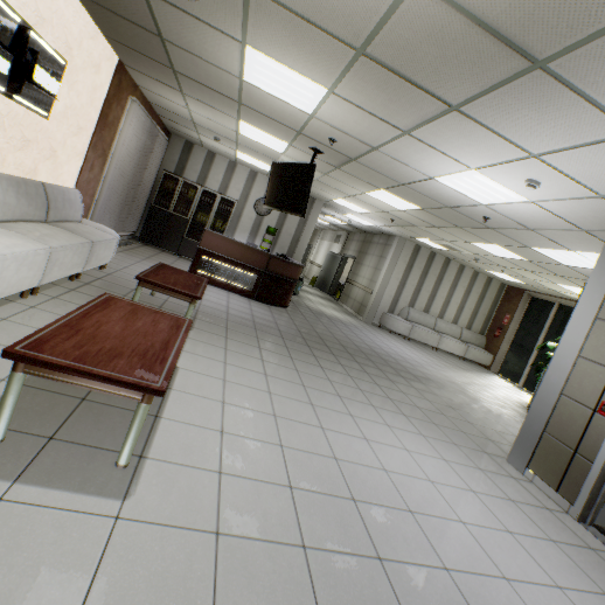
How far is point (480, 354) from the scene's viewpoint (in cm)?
1348

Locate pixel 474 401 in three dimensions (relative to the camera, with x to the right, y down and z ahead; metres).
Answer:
(3.57, 2.03, 7.57)

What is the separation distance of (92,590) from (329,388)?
3.60 meters

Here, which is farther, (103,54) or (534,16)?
(103,54)

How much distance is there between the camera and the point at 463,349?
13.3m

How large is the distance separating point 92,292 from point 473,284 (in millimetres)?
12759

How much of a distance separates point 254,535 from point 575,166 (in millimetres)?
4110

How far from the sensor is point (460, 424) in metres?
5.61

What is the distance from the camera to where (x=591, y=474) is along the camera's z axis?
3.80m

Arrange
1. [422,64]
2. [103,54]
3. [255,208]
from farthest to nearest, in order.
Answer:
1. [255,208]
2. [103,54]
3. [422,64]

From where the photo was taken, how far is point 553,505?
399 centimetres

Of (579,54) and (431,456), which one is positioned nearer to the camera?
(579,54)

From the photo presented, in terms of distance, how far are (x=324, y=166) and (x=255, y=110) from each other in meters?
2.06

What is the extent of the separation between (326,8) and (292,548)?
3.62m

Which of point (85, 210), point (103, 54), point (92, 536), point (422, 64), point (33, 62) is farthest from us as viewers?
point (85, 210)

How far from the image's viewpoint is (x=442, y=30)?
242 cm

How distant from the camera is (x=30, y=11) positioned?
150 inches

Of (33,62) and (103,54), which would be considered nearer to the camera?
(33,62)

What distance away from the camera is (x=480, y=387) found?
31.1 feet

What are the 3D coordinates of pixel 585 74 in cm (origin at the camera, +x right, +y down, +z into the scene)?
(184, -148, 225)

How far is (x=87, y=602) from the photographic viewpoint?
5.01 feet

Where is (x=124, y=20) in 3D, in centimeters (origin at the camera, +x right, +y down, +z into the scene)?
(-210, -336, 447)

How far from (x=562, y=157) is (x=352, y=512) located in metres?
3.61
